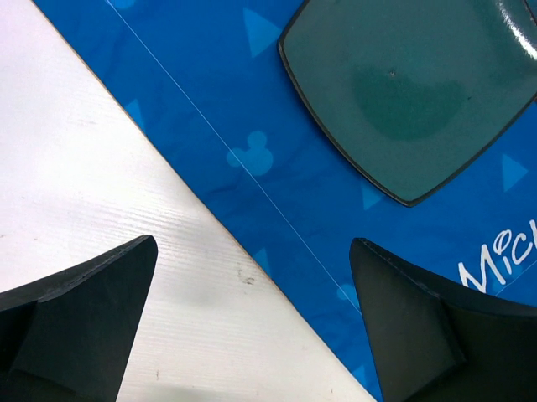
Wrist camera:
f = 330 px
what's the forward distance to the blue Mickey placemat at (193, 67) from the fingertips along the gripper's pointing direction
Roughly 154 mm ahead of the tips.
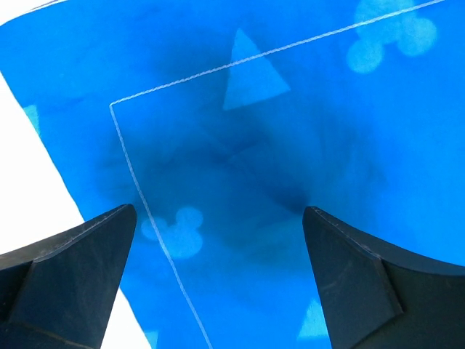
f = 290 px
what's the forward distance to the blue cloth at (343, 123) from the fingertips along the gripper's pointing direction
Roughly 24 mm ahead of the tips.
